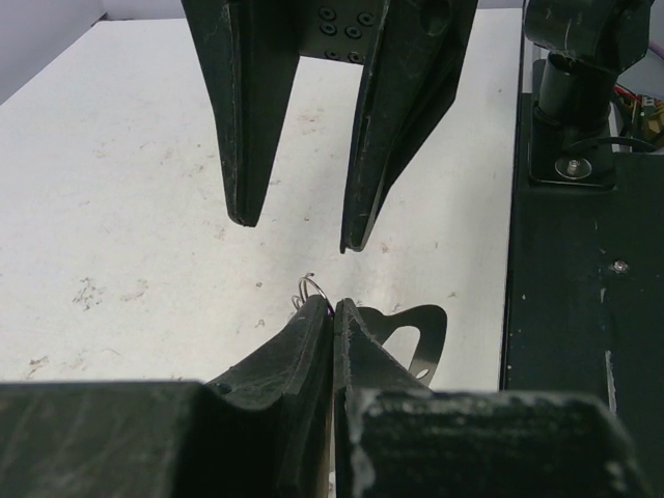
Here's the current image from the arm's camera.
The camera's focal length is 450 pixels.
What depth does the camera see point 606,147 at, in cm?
The depth is 39.6 centimeters.
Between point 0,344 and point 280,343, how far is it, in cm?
About 39.2 centimeters, straight-line.
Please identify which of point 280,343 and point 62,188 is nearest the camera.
I'd say point 280,343.
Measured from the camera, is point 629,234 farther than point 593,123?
Nope
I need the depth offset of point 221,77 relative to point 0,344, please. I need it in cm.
I'd say -24.2 centimeters.
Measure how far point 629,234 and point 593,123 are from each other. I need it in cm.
About 12.0 centimeters apart.
